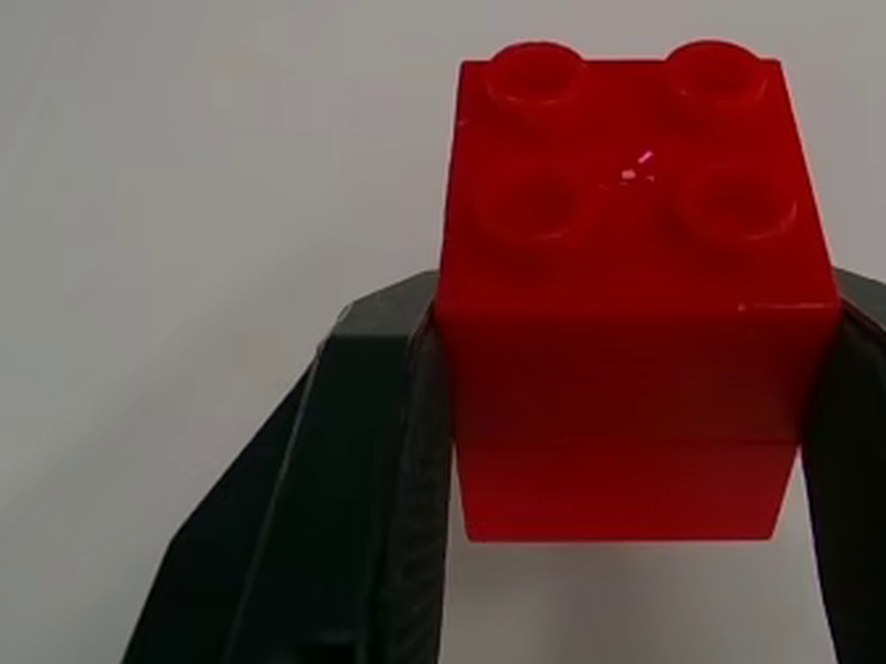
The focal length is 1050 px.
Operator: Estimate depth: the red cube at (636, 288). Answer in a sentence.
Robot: The range from the camera to the red cube at (636, 288) is 81mm.
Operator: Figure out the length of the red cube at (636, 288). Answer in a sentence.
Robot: Tip to tip, the red cube at (636, 288) measures about 47mm.
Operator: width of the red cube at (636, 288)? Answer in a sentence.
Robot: A grasp on the red cube at (636, 288) requires a jaw opening of about 31mm.
